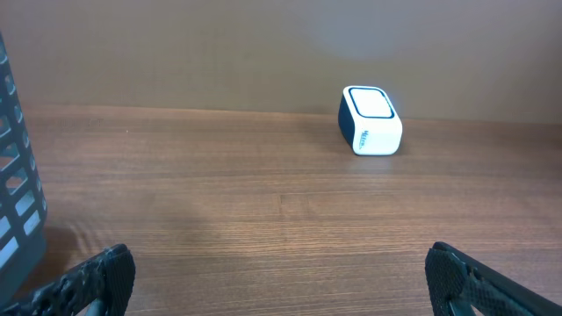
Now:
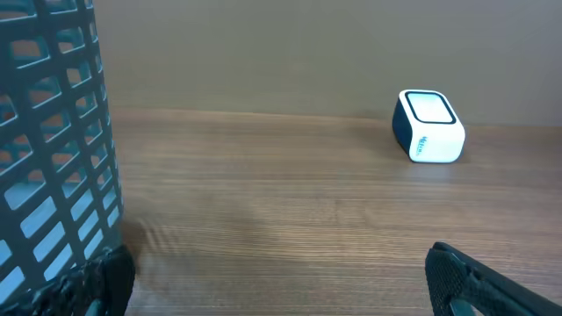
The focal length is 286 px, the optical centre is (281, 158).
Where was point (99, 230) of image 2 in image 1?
[12, 238]
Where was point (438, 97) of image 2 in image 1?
[379, 93]
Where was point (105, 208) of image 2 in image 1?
[20, 214]
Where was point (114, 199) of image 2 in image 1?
[32, 204]
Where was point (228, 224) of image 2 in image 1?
[169, 224]
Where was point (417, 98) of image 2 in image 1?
[359, 94]
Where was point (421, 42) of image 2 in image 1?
[362, 40]
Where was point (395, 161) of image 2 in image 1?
[339, 154]
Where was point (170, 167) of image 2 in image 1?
[108, 167]
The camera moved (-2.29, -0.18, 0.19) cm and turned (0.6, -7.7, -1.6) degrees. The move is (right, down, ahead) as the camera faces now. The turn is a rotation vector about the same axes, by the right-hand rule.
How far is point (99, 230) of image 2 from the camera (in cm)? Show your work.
In image 1: (12, 238)
Lens distortion: small
Without the rotation = (12, 238) rotated by (-0.6, 7.7, 1.6) degrees = (74, 226)
Shift in x = 74 - 99 = -25 px
Pixels from centre = 74 - 281 = -207 px
Depth = (focal length * move right - pixels from centre * move ahead) / shift = (286 * (-2.29) - (-207) * 0.19) / (-25) = (-654.94 - (-39.33)) / (-25) = -615.61 / (-25) = 24.6 cm
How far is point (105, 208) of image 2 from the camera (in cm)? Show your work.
In image 1: (20, 214)
Lens distortion: small
Without the rotation = (20, 214) rotated by (-0.6, 7.7, 1.6) degrees = (81, 205)
Shift in x = 81 - 105 = -24 px
Pixels from centre = 81 - 281 = -200 px
Depth = (focal length * move right - pixels from centre * move ahead) / shift = (286 * (-2.29) - (-200) * 0.19) / (-24) = (-654.94 - (-38)) / (-24) = -616.94 / (-24) = 25.7 cm
